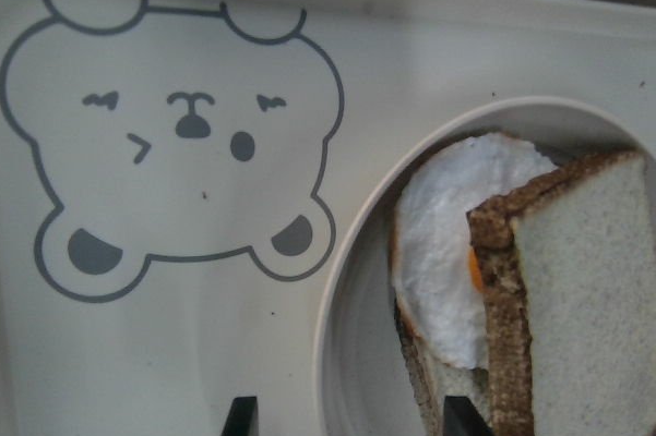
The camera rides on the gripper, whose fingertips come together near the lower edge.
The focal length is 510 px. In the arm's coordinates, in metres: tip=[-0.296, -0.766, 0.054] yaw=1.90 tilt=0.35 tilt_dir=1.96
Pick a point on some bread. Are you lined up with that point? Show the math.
Bread: pixel (562, 245)
Spot straight below the gripper: (300, 375)
Offset right in the picture ≈ 0.091 m
Offset up in the picture ≈ 0.052 m
Picture right, in the arm's axes = (cos(yaw), sin(yaw)) = (cos(1.90), sin(1.90)) = (-0.323, 0.946)
Picture up, in the arm's axes = (-sin(yaw), cos(yaw)) = (-0.946, -0.323)
Move = offset right * picture right + offset up * picture up = 0.091 * (-0.323, 0.946) + 0.052 * (-0.946, -0.323) = (-0.079, 0.069) m
New position = tip + move = (-0.296, -0.766) + (-0.079, 0.069) = (-0.375, -0.697) m
Distance to move = sqrt((-0.079)^2 + 0.069^2) = 0.105 m
Lined up (within 0.02 m)? 0.105 >= 0.02, so no
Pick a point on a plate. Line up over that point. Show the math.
Plate: pixel (370, 421)
Spot straight below the gripper: (300, 375)
Offset right in the picture ≈ 0.030 m
Offset up in the picture ≈ -0.023 m
Picture right, in the arm's axes = (cos(yaw), sin(yaw)) = (cos(1.90), sin(1.90)) = (-0.323, 0.946)
Picture up, in the arm's axes = (-sin(yaw), cos(yaw)) = (-0.946, -0.323)
Move = offset right * picture right + offset up * picture up = 0.030 * (-0.323, 0.946) + (-0.023) * (-0.946, -0.323) = (0.012, 0.036) m
New position = tip + move = (-0.296, -0.766) + (0.012, 0.036) = (-0.284, -0.730) m
Distance to move = sqrt(0.012^2 + 0.036^2) = 0.038 m
Lined up before moving (within 0.02 m)? 0.038 >= 0.02, so no
